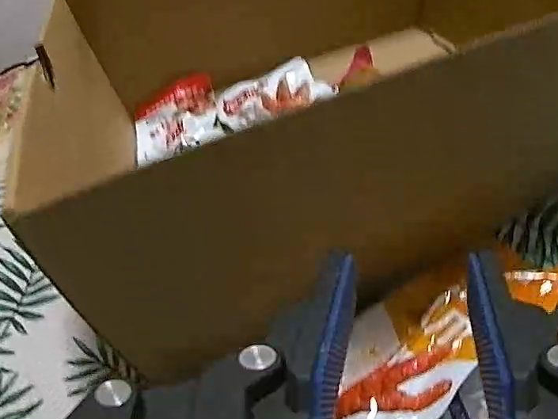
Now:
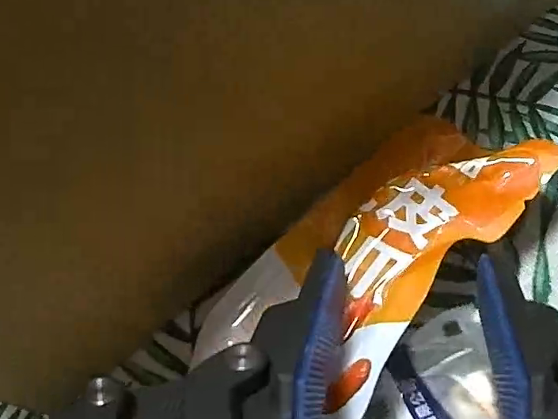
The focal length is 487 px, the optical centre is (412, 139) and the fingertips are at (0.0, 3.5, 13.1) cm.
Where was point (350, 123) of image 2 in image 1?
[434, 227]
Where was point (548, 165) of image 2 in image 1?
out of view
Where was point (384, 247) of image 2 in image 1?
[461, 316]
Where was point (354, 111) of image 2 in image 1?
[438, 218]
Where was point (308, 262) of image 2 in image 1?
[403, 317]
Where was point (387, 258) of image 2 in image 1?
[460, 320]
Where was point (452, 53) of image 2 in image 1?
[515, 190]
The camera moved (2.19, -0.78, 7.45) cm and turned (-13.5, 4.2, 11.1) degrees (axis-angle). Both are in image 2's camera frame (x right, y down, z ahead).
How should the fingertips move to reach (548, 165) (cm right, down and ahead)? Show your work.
In image 1: out of view, so can't triangulate
Estimated depth ≈ 14.5 cm
Right of the camera ≈ 4.2 cm
Down from the camera ≈ 0.8 cm
From the fingertips = (right, down, depth) − fingertips = (4.2, 0.8, 14.5) − (0.0, 3.5, 13.1) = (4.2, -2.7, 1.4) cm
Between the fingers? no
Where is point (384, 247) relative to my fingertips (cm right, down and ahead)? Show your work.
In image 1: (461, 316)
Lens distortion: too large to triangulate
Estimated depth ≈ 13.1 cm
Right of the camera = (x − centre x) × depth / focal length = (384 − 412) × 13.1 / 487 = -0.8 cm
Down from the camera = (y − centre y) × depth / focal length = (247 − 139) × 13.1 / 487 = 2.9 cm
From the fingertips = (right, down, depth) − fingertips = (-0.8, 2.9, 13.1) − (0.0, 3.5, 13.1) = (-0.8, -0.6, 0.0) cm
Between the fingers? yes
